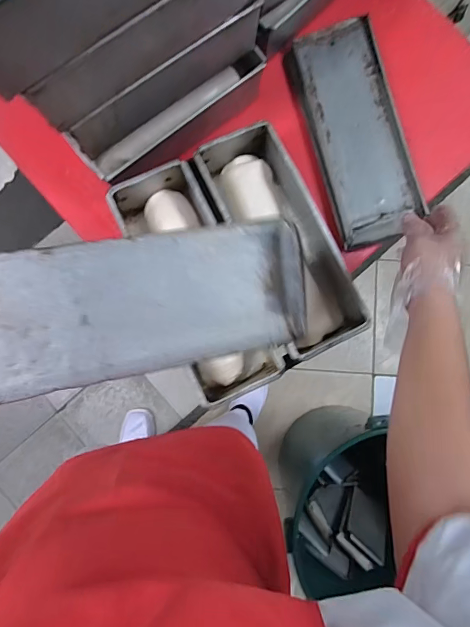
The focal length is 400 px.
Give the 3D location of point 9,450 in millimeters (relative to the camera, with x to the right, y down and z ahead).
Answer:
(-766, 464, 1347)

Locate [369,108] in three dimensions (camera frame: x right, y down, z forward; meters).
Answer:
(0.230, -0.351, 0.682)

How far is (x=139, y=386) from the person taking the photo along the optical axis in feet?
4.424

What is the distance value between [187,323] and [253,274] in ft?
0.280

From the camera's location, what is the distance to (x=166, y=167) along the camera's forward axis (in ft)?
1.959

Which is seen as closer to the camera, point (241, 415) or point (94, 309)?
point (94, 309)

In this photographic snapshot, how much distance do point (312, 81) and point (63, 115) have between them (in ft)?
1.474

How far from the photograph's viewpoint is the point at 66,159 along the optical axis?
0.672 metres

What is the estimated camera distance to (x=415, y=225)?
1.593 ft

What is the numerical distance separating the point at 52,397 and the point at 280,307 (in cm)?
115.3

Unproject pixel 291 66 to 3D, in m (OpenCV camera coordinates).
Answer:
(0.102, -0.444, 0.714)

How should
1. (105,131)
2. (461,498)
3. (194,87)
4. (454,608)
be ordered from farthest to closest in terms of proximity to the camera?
(194,87) → (105,131) → (461,498) → (454,608)

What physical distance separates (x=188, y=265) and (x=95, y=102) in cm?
25.6

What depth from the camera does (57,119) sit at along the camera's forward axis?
18.13 inches

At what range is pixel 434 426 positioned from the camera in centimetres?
38.1

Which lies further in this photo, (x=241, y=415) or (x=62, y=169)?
(x=241, y=415)

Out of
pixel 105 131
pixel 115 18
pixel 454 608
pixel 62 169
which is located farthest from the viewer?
pixel 62 169

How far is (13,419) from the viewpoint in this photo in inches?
52.82

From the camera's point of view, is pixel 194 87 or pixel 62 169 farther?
pixel 62 169

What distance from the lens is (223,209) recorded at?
58.8 cm

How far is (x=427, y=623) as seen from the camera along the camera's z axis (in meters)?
0.209

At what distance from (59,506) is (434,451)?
402 millimetres

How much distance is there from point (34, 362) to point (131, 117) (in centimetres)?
38.3
